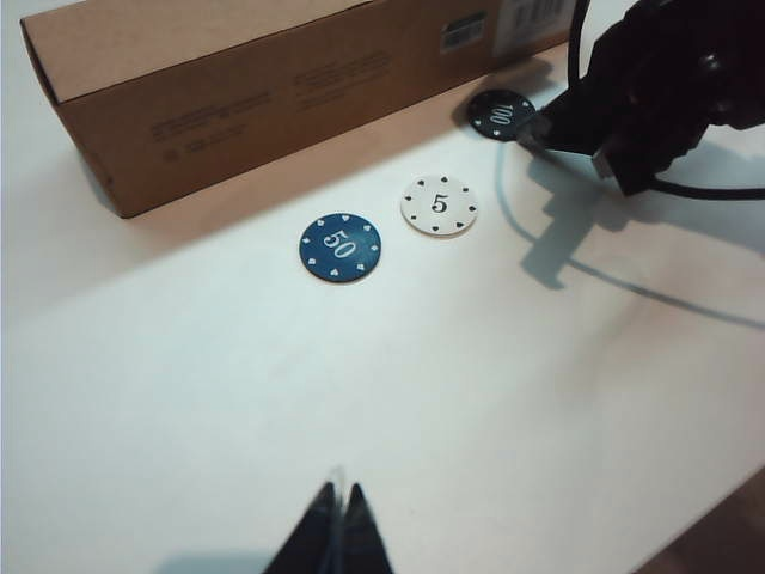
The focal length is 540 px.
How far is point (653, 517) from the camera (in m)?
0.198
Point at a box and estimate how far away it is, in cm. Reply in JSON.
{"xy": [176, 96], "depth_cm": 22.6}
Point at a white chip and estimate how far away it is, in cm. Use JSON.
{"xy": [439, 206], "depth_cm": 26.8}
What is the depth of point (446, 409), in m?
0.216
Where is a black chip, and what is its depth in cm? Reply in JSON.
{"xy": [497, 113], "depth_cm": 30.5}
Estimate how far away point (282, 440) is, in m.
0.208
